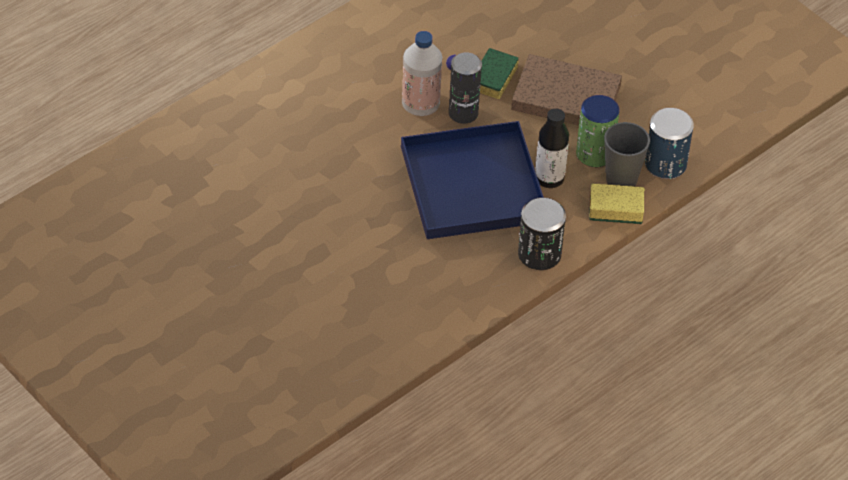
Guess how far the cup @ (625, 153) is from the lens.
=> 4.53 m
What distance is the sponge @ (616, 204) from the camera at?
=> 4.46 m
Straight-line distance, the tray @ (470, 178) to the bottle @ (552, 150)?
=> 0.17 m
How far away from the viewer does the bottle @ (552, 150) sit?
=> 4.45 m
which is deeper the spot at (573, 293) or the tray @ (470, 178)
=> The spot at (573, 293)
